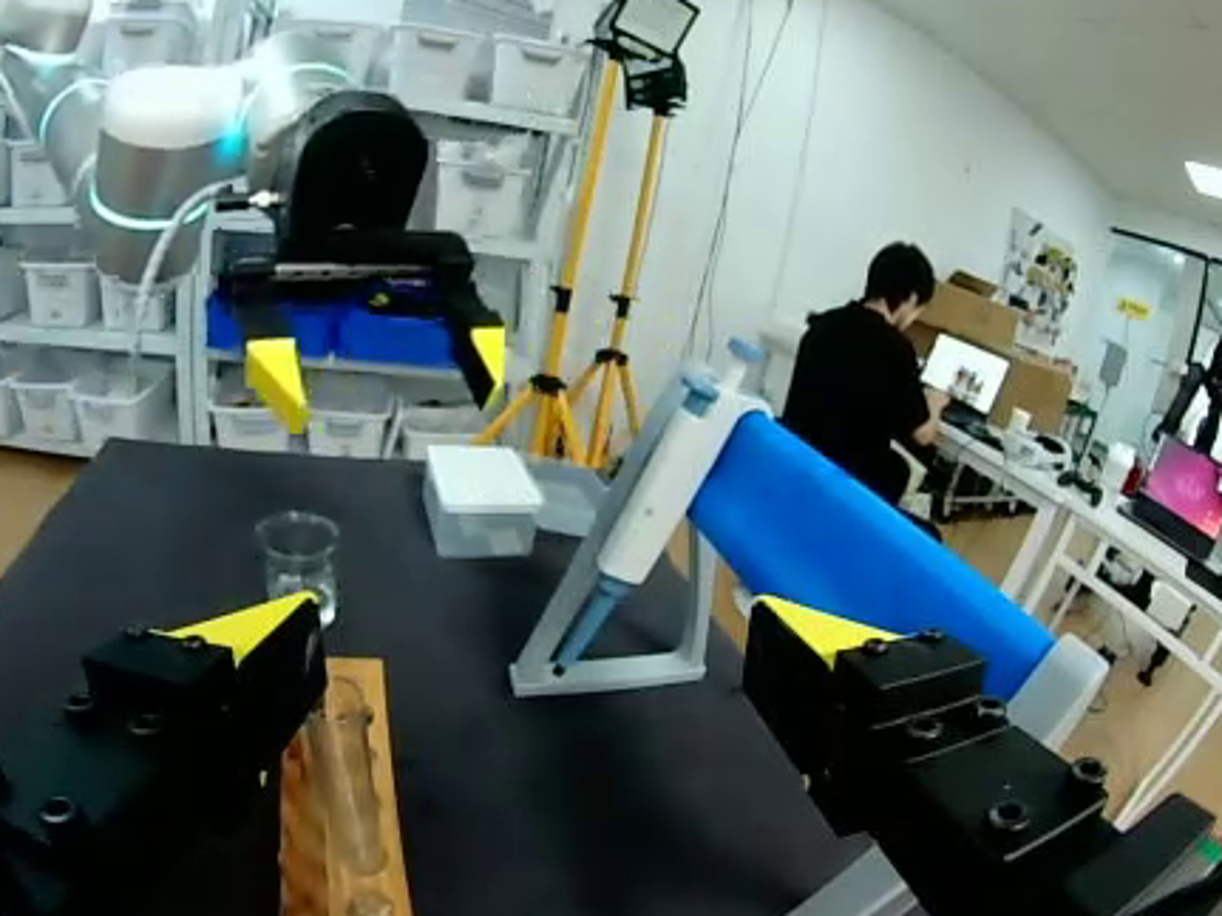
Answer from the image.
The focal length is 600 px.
Does a 30 cm opening suffice to grasp the white box at pixel (486, 503) across its width? True or false? true
What depth does the camera see the white box at pixel (486, 503) at? [centimetres] 57.4 cm
